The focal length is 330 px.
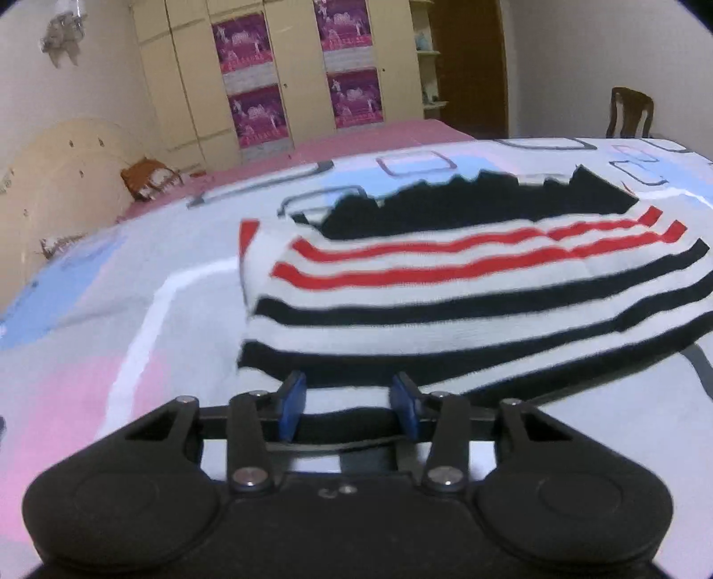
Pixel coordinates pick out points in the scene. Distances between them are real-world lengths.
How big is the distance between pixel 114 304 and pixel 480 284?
1.085 feet

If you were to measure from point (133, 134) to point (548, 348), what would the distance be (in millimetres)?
2293

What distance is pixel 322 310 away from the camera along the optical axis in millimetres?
196

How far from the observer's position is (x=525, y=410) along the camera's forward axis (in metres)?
0.086

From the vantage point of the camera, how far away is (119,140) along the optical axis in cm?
137.1

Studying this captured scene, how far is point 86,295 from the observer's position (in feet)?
0.997

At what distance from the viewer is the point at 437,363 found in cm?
16.2

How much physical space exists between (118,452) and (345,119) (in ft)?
8.690

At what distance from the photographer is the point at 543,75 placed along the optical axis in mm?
2130

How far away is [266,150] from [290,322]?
2494 millimetres

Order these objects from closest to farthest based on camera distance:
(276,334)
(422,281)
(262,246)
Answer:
(276,334), (422,281), (262,246)

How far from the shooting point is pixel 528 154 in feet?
1.554

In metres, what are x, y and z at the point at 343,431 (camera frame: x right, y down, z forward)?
(-0.003, 0.058, 0.141)

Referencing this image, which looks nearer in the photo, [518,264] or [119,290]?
[518,264]

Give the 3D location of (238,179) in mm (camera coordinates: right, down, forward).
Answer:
(-590, -645, 1579)

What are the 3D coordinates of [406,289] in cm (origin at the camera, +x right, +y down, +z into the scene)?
(3.4, -0.8, 20.3)

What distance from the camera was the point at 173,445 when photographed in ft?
0.217

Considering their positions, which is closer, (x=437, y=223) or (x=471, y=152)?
(x=437, y=223)

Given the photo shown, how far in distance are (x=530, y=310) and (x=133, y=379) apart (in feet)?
0.887

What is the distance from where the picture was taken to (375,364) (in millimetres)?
165

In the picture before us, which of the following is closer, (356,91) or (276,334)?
(276,334)

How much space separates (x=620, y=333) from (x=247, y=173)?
71.03 inches

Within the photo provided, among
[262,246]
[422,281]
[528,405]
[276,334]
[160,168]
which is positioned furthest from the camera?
[160,168]
